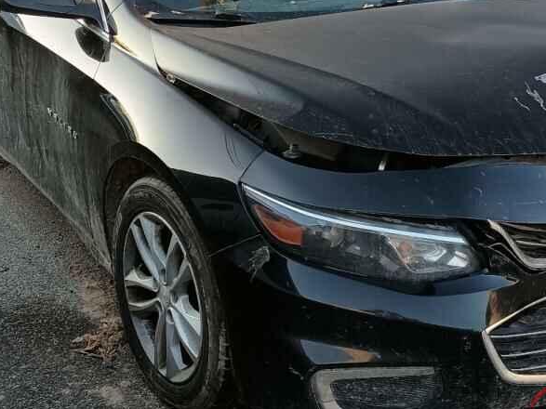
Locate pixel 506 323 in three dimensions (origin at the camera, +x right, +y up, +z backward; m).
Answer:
(0.58, -0.29, -2.42)

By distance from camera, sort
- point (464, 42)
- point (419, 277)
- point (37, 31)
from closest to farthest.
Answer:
point (419, 277) < point (464, 42) < point (37, 31)

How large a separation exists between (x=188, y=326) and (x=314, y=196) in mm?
683

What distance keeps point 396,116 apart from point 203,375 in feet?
3.06

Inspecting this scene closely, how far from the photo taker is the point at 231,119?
2701 millimetres

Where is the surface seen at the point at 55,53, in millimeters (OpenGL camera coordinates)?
(-797, 553, -3494)

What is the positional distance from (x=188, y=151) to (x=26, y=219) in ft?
6.37

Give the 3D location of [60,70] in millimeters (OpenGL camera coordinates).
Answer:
(-768, 486, -3460)

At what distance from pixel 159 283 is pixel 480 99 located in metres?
1.14

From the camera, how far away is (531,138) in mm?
2454

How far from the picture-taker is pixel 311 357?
8.08ft

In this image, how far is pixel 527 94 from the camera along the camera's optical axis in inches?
101

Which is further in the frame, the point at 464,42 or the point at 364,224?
the point at 464,42

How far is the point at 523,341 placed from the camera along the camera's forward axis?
2451 millimetres

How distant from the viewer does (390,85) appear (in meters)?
2.59

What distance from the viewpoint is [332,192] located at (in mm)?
2440

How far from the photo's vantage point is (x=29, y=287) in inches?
152

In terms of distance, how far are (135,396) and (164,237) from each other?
558 millimetres

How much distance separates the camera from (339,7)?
11.1 ft

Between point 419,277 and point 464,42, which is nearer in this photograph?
point 419,277

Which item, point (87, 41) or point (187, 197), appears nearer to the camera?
point (187, 197)

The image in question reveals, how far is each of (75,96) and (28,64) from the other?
1.67 feet

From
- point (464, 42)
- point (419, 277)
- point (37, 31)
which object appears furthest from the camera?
point (37, 31)
